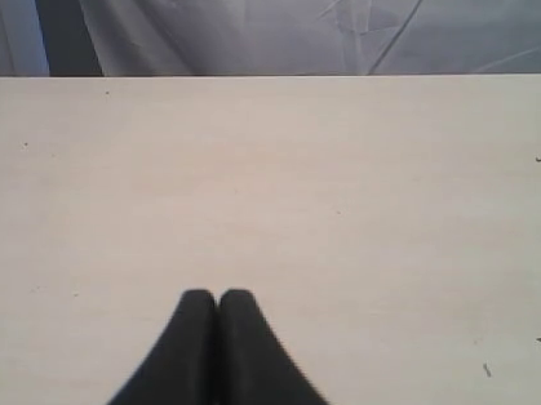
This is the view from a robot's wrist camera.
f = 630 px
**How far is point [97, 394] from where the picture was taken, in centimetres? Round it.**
Depth: 32 cm.

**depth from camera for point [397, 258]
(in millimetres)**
Close to 416 mm.

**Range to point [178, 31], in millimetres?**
764 mm.

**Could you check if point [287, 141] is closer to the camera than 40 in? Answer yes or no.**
yes

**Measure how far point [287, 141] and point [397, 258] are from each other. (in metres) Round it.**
Around 0.16 m, point to point.

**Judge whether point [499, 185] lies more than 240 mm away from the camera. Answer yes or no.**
yes

